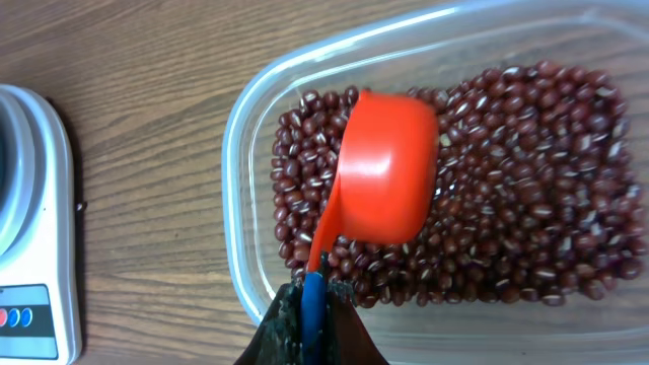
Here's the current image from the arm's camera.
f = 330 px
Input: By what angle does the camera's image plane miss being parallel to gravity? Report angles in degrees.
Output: 71
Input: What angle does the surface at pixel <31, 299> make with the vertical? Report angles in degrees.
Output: 83
